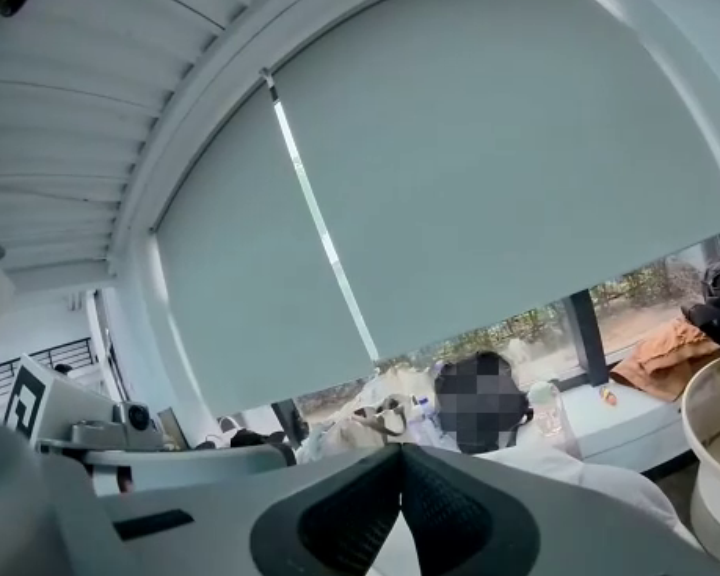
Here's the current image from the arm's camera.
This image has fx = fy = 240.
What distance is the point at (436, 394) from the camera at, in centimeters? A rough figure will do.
87

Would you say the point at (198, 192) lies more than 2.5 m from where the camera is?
no

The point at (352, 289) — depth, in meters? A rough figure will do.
1.01

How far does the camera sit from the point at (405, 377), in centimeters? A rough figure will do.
128

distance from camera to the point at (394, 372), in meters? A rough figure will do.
1.34

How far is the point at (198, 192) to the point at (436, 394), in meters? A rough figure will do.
1.96

